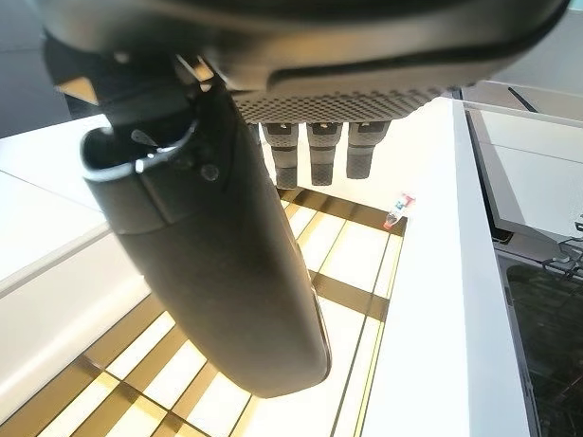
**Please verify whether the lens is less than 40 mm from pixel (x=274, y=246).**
no

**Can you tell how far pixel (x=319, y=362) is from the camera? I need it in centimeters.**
8.9 cm

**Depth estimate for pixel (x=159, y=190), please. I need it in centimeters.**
5.5 cm

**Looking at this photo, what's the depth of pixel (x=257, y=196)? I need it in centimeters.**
6.6 cm

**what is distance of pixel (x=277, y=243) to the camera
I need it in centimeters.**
7.0 cm

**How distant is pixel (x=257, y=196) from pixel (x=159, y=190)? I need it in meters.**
0.020 m

